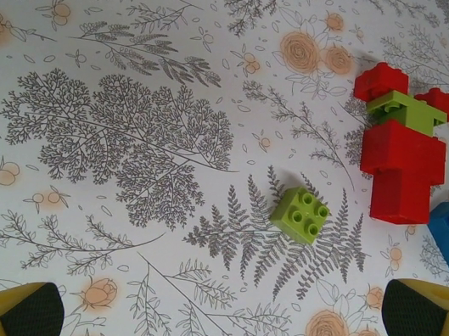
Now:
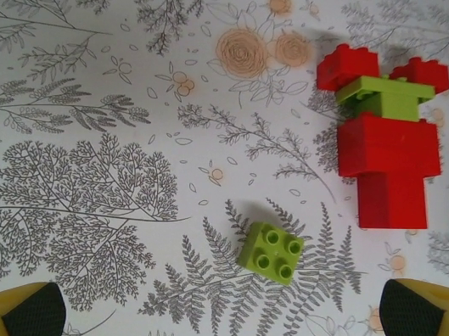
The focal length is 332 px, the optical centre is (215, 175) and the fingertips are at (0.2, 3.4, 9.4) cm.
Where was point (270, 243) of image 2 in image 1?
[305, 203]
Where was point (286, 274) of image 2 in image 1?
[313, 232]
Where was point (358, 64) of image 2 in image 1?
[393, 80]
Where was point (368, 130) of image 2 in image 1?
[393, 133]
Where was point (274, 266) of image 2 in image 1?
[304, 224]
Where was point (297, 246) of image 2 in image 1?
[324, 212]
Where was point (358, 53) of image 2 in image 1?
[394, 71]
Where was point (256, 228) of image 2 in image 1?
[292, 192]
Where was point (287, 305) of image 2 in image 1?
[303, 266]
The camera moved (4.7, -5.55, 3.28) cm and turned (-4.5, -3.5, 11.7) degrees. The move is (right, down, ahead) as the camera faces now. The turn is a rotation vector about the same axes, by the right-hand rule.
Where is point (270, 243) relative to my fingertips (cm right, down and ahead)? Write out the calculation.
Match in image 1: (305, 203)
Lens distortion: small
Without the rotation = (305, 203) rotated by (4.5, 3.5, -11.7) degrees = (328, 156)
Parallax in y = 156 - 243 = -87 px
Pixels from centre = 156 - 175 = -19 px
Depth = (focal length · move down - pixels from centre · move ahead) / parallax = (332 · (-5.55) - (-19) · 3.28) / (-87) = (-1842.6 - (-62.32)) / (-87) = -1780.28 / (-87) = 20.5 cm
Right of the camera = (x - centre x) · depth / focal length = (270 - 215) · 20.5 / 332 = 3.4 cm
Down from the camera = (y - centre y) · depth / focal length = (243 - 175) · 20.5 / 332 = 4.2 cm
From the fingertips = (right, down, depth) - fingertips = (3.4, 4.2, 20.5) - (0.2, 3.4, 9.4) = (3.2, 0.8, 11.1) cm
Between the fingers? no
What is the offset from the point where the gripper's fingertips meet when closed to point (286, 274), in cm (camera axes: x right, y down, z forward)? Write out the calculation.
Match in image 1: (313, 232)
Lens distortion: small
Without the rotation = (313, 232) rotated by (4.5, 3.5, -11.7) degrees = (342, 183)
Parallax in y = 183 - 274 = -91 px
Pixels from centre = 183 - 175 = 8 px
Depth = (focal length · move down - pixels from centre · move ahead) / parallax = (332 · (-5.55) - 8 · 3.28) / (-91) = (-1842.6 - 26.24) / (-91) = -1868.84 / (-91) = 20.5 cm
Right of the camera = (x - centre x) · depth / focal length = (286 - 215) · 20.5 / 332 = 4.4 cm
Down from the camera = (y - centre y) · depth / focal length = (274 - 175) · 20.5 / 332 = 6.1 cm
From the fingertips = (right, down, depth) - fingertips = (4.4, 6.1, 20.5) - (0.2, 3.4, 9.4) = (4.2, 2.7, 11.1) cm
Between the fingers? no
